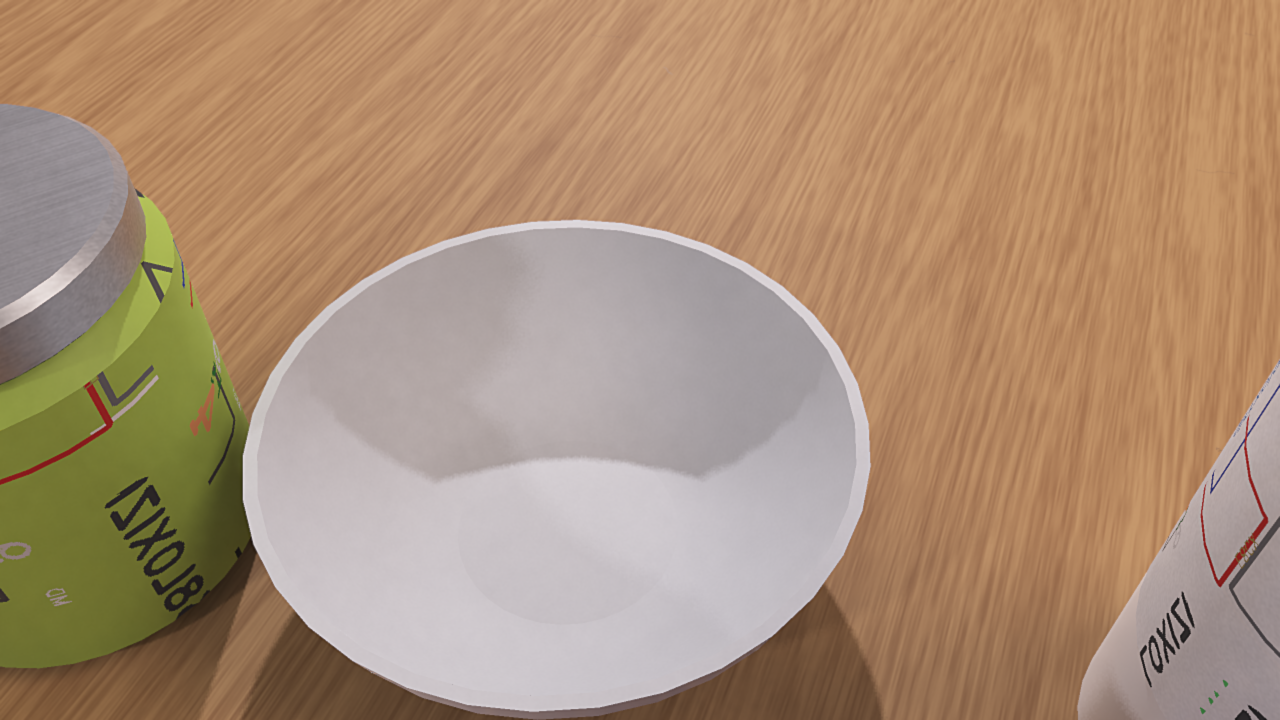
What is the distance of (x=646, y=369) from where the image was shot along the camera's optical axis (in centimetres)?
30.0

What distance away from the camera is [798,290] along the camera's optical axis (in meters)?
0.343

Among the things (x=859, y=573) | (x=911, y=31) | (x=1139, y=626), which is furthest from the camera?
(x=911, y=31)

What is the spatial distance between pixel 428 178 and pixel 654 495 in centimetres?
15.8

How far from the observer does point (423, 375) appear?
291 mm

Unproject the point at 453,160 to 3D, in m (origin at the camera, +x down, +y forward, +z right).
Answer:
(-0.071, 0.388, -0.066)

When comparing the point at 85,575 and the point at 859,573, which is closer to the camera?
the point at 85,575

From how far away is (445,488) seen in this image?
28.5cm

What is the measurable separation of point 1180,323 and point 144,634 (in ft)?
0.981

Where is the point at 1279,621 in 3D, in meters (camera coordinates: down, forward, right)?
(0.041, 0.171, 0.100)

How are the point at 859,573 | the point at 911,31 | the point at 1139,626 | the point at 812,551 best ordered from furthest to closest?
1. the point at 911,31
2. the point at 859,573
3. the point at 812,551
4. the point at 1139,626

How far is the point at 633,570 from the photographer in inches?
10.59

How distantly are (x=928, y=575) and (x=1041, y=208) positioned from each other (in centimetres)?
15.7

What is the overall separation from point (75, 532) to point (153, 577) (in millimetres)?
27

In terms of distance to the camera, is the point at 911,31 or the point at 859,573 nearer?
the point at 859,573

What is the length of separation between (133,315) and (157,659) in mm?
90

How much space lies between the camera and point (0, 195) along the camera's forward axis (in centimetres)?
21.2

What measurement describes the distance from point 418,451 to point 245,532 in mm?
46

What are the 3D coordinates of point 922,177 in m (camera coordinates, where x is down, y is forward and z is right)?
(-0.064, 0.382, 0.098)

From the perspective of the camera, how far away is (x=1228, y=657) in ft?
0.606

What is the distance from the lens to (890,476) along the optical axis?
0.964 feet

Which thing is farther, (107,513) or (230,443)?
(230,443)

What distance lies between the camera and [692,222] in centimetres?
36.5
